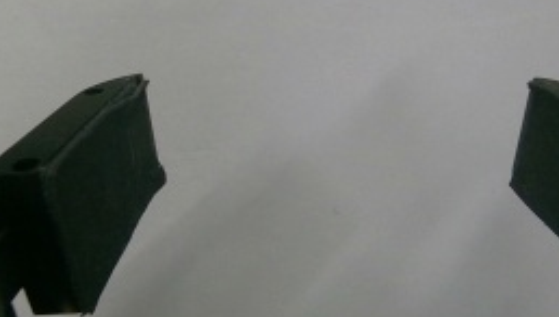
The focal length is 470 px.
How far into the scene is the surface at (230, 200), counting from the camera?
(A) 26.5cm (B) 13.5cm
B
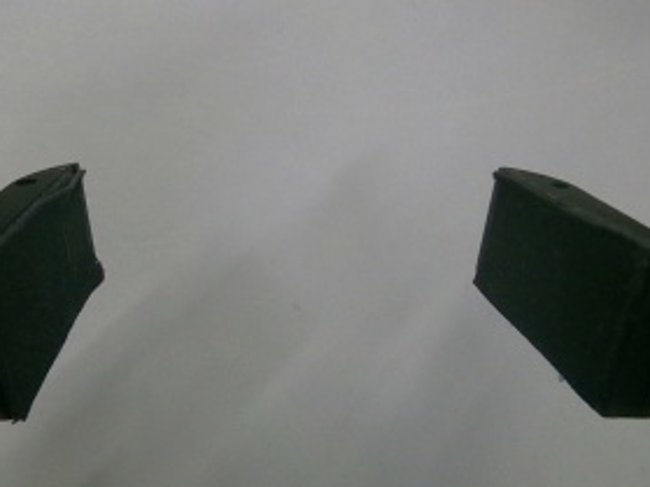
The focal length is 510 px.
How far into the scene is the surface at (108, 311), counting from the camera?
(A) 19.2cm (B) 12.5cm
B
